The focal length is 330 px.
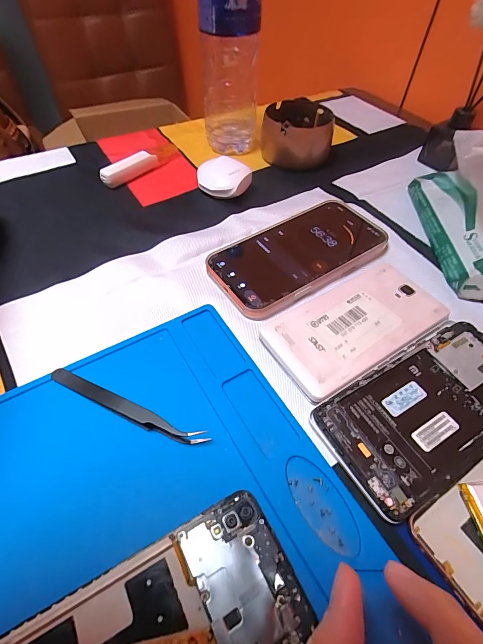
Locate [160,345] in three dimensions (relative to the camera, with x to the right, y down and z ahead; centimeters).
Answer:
(-6.2, 1.8, 25.5)

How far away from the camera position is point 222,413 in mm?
223

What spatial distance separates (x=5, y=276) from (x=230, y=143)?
11.83 inches

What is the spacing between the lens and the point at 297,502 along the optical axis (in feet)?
0.63

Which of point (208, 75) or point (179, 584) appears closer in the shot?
point (179, 584)

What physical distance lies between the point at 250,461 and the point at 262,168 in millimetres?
357

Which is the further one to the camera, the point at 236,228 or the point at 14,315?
the point at 236,228

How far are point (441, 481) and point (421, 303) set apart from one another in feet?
0.45

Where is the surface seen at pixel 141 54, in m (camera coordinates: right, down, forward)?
(-0.308, -0.827, 1.033)

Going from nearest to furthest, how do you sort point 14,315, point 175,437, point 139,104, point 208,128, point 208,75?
1. point 175,437
2. point 14,315
3. point 208,75
4. point 208,128
5. point 139,104

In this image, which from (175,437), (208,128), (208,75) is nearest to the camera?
(175,437)

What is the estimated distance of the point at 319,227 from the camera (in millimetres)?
324

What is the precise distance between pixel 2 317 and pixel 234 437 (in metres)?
0.22

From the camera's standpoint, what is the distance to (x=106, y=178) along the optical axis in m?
0.37

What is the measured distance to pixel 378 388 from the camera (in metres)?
0.23

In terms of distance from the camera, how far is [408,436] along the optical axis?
207mm

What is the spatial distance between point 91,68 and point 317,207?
1.10m

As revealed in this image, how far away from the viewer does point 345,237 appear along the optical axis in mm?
319

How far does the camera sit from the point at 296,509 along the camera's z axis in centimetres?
18.9

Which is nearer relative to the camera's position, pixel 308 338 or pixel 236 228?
pixel 308 338

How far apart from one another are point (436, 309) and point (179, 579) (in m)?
0.25

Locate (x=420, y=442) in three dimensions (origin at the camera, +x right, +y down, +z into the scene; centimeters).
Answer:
(10.9, 7.4, 20.4)

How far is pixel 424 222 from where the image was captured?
1.126 ft
